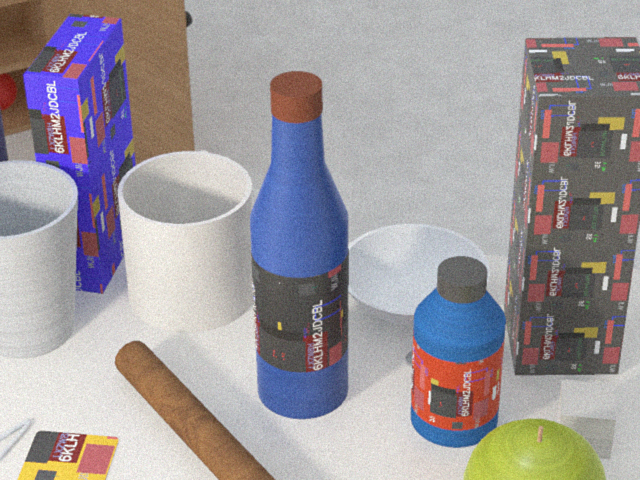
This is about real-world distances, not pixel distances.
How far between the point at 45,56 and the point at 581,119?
358mm

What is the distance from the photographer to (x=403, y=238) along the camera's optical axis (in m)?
1.094

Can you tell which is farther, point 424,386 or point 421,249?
point 421,249

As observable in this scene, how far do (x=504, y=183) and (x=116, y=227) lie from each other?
66.88 inches

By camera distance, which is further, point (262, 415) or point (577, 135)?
point (262, 415)

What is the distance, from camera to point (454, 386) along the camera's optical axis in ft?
3.017

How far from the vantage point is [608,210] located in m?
0.925

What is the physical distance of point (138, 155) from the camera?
2744 millimetres

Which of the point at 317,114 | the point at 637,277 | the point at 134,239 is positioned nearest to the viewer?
the point at 317,114

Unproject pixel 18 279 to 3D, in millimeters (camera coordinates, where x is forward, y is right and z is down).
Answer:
(973, -194, 25)

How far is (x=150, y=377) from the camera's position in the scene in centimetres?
97.0

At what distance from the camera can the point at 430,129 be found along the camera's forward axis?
2.867m

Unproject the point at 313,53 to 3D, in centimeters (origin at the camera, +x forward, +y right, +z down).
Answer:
(311.0, -1.3, -38.4)

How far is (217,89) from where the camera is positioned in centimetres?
299.6

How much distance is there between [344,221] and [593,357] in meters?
0.207

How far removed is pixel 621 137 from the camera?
0.894 meters

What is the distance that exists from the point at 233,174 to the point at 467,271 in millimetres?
223
